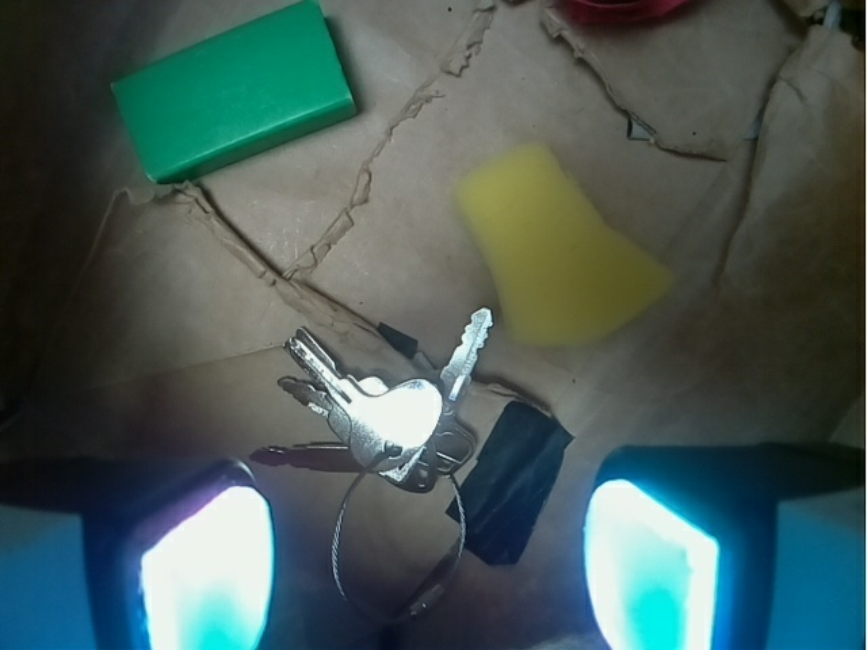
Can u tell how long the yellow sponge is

5.5 centimetres.

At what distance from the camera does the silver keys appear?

13.4 centimetres.

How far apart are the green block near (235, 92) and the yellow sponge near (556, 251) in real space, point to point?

9.5 centimetres.

